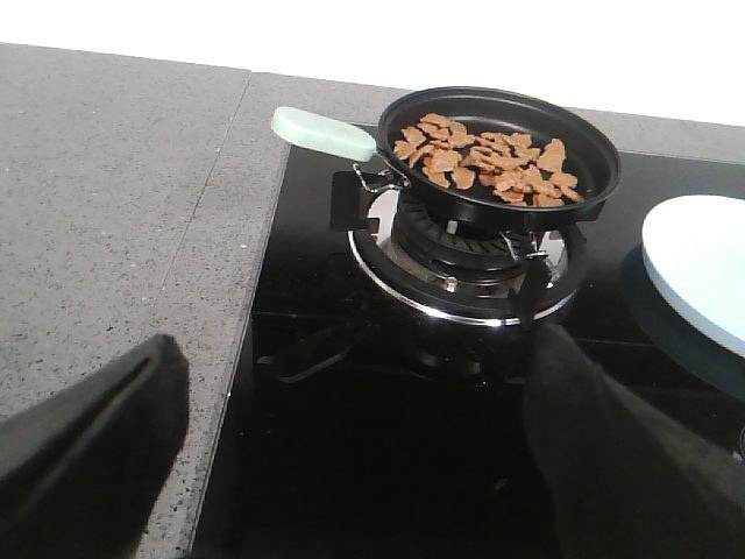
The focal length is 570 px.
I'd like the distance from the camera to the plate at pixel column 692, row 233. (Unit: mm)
453
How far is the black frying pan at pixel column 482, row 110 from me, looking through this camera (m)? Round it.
0.45
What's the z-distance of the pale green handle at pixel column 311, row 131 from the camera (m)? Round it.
0.31
